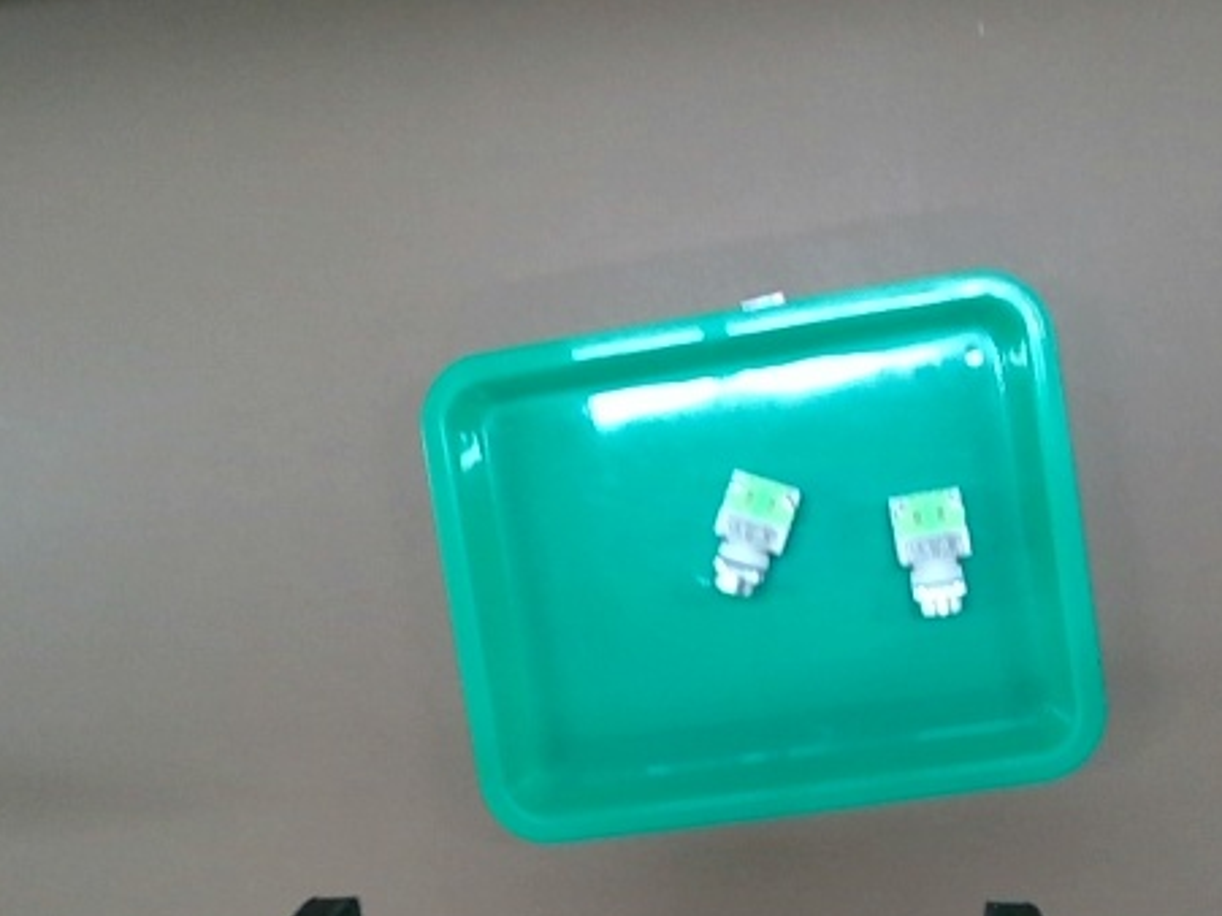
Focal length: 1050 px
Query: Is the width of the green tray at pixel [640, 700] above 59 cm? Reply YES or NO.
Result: NO
